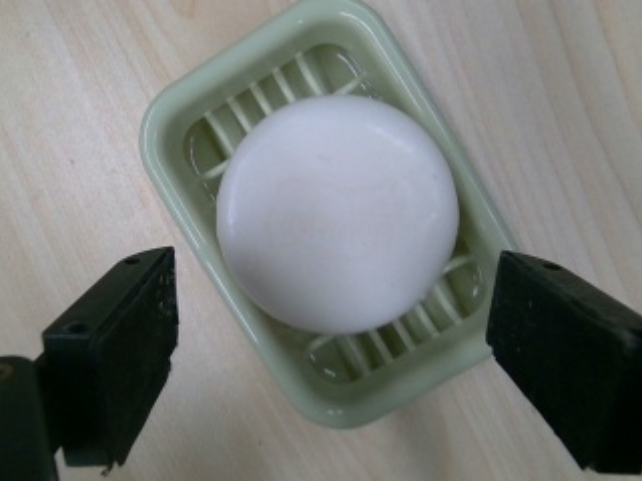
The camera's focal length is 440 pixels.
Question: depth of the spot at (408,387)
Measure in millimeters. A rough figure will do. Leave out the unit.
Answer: 138

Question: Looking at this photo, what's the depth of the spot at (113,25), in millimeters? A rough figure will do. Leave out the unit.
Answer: 157

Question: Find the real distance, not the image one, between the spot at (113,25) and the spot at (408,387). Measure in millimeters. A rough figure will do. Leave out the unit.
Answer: 166

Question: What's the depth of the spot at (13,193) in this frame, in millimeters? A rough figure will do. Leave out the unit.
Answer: 162

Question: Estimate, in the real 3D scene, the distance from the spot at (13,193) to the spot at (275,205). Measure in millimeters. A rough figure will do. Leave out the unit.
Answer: 121

